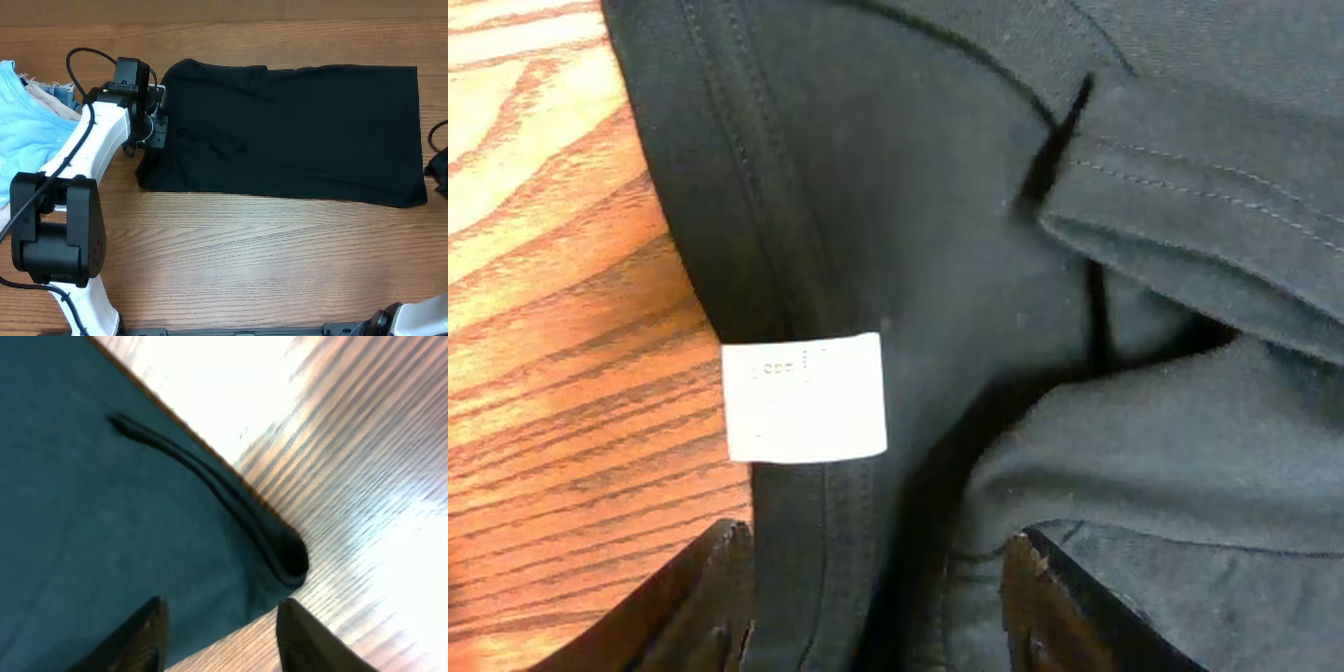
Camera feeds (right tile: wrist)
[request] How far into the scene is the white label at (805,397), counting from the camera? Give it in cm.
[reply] 12.9 cm.
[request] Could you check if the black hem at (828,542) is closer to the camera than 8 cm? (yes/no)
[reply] No.
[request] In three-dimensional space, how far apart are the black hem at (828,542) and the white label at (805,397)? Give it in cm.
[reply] 3.5 cm.
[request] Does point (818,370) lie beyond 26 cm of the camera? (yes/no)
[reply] No.
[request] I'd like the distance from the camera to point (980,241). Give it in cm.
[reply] 13.1 cm.
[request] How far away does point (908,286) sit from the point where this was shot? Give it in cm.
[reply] 13.1 cm.
